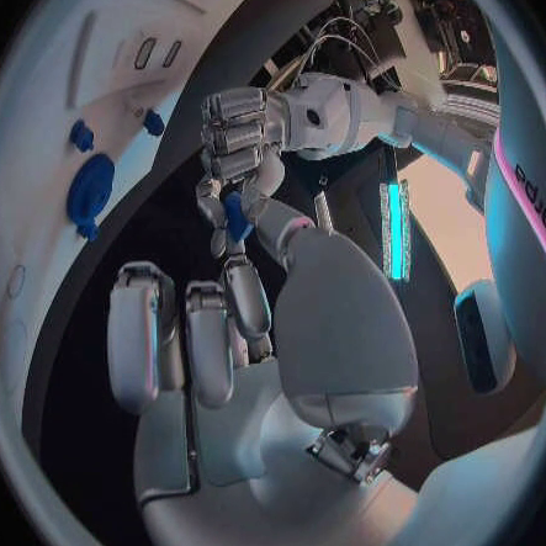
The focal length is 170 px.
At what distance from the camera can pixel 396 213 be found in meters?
0.569

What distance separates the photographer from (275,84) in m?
1.032

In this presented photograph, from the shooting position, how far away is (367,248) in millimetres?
1799

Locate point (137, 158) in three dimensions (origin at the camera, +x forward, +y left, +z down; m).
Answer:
(0.168, 0.195, -0.129)

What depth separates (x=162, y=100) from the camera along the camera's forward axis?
130 mm

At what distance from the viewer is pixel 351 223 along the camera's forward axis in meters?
2.103

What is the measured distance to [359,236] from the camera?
1959 mm

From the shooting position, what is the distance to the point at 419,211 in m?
1.405

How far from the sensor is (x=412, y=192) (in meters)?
1.511

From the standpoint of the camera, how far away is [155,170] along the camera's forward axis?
0.267m
